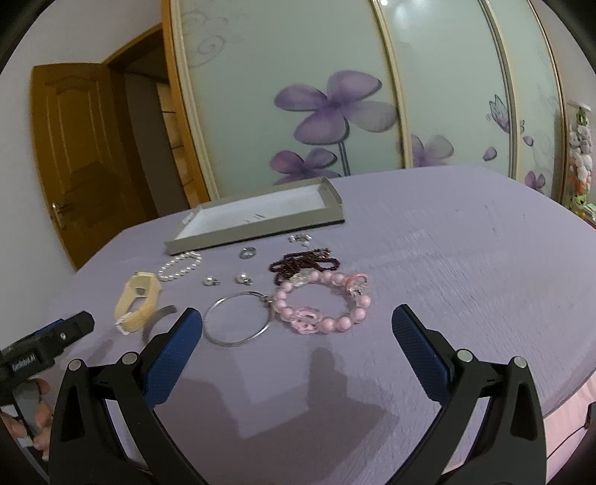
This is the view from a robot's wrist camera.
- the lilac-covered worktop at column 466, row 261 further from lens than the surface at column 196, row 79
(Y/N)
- N
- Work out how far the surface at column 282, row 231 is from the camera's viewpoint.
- approx. 13.2 inches
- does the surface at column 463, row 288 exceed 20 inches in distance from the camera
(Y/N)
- N
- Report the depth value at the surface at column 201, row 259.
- approx. 12.4 inches
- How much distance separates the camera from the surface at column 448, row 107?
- approx. 29.1 inches
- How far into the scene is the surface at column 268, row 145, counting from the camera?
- approx. 32.6 inches
